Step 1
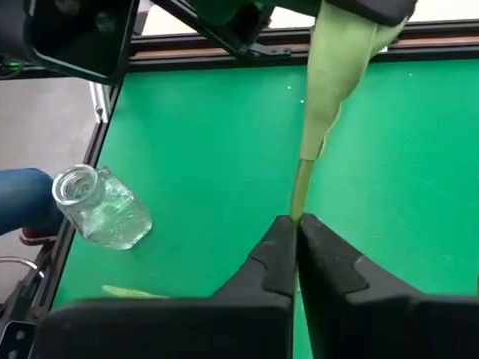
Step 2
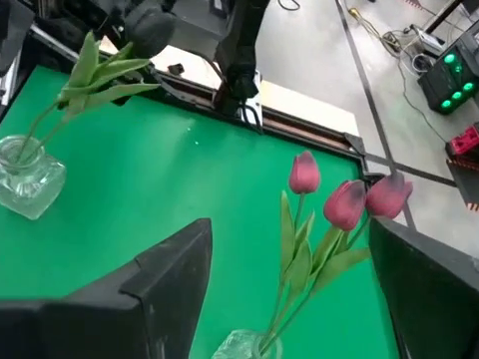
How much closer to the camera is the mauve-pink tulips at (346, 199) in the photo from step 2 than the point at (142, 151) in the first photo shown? 20cm
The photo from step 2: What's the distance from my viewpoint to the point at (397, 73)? 326cm
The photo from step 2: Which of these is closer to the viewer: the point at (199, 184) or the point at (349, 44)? The point at (199, 184)
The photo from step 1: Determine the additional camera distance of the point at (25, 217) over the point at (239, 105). 39cm
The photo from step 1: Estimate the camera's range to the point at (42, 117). 177cm
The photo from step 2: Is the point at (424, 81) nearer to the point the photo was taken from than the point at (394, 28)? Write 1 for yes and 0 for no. 1
